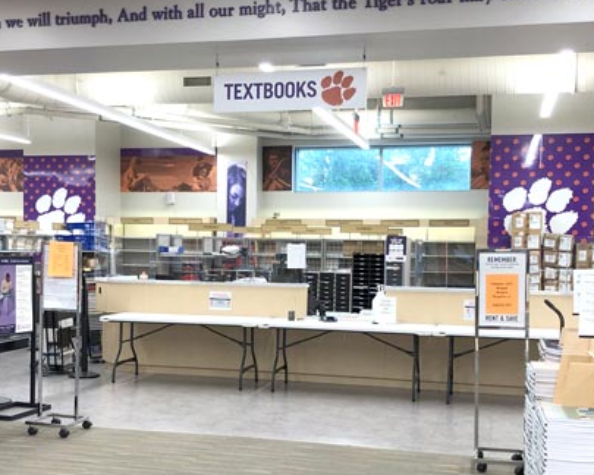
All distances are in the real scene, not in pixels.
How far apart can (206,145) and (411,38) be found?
34.9 ft

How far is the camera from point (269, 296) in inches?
286

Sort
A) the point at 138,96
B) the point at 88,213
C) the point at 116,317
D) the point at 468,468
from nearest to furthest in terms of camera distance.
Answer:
1. the point at 468,468
2. the point at 116,317
3. the point at 138,96
4. the point at 88,213

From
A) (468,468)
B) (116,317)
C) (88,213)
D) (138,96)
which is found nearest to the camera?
(468,468)

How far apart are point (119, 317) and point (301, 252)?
2.93 metres

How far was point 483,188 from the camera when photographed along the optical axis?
13.6 m

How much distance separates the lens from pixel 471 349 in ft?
21.2

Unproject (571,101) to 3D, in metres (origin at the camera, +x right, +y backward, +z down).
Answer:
(4.91, -10.70, -2.43)

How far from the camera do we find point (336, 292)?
38.6 feet

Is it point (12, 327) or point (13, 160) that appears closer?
point (12, 327)

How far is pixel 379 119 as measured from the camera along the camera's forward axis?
12.3m

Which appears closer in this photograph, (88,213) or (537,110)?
(537,110)

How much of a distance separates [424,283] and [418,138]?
349cm

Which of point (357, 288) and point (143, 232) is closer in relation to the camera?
point (357, 288)

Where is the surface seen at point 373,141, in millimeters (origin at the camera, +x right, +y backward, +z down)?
(1802, -14362, -2250)

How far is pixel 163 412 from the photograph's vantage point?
5.81 metres

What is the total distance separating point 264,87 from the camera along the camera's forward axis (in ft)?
17.2

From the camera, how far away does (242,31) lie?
4979mm

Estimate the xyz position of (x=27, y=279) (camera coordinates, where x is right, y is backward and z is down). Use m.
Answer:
(-2.34, -5.53, 0.37)

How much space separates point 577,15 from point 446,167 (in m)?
9.91

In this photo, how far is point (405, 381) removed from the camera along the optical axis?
6.69m

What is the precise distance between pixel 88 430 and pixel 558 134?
9.24 meters

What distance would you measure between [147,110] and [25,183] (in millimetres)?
5303
